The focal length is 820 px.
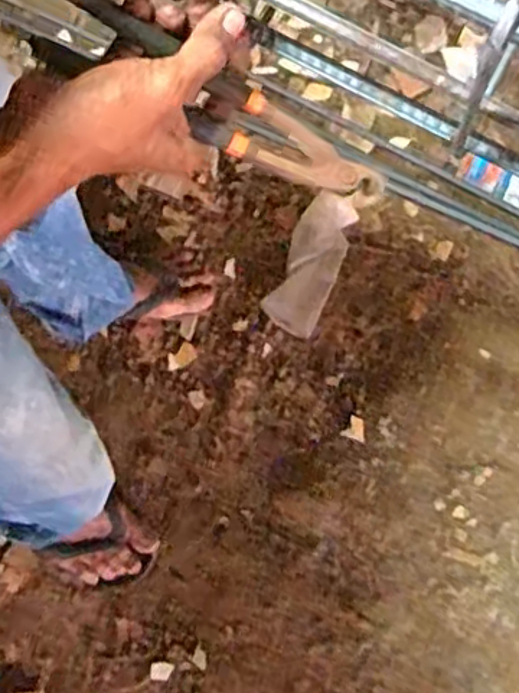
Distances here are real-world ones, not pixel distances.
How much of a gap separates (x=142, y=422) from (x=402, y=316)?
16.06 inches

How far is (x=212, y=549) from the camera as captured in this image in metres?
1.16

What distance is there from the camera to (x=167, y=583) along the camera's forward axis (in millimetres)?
1153

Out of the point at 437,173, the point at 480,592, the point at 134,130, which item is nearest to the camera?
the point at 134,130

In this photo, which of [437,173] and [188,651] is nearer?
[188,651]

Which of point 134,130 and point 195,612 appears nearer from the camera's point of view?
point 134,130

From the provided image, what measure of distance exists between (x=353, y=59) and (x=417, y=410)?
1.995ft

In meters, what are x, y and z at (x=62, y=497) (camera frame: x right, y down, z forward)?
(-0.183, 0.139, 0.802)

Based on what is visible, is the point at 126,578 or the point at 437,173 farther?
the point at 437,173

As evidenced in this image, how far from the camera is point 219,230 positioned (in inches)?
48.91

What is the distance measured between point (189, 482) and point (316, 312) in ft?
0.98

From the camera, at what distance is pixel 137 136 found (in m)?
0.42

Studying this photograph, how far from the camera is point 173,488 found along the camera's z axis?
116.9cm

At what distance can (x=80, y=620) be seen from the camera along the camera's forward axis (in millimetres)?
1142

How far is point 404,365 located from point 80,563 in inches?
20.34

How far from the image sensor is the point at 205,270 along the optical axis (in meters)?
1.23

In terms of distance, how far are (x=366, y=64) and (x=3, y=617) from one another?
39.39 inches

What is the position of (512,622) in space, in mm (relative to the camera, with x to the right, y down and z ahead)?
(339, 367, 1124)

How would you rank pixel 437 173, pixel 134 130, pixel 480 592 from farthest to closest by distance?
pixel 437 173
pixel 480 592
pixel 134 130

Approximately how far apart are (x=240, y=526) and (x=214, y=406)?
6.62 inches

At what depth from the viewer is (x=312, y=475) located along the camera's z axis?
117.4 centimetres

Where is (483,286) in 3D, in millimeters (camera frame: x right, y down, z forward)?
(342, -91, 1232)

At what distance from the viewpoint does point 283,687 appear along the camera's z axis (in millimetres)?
1135
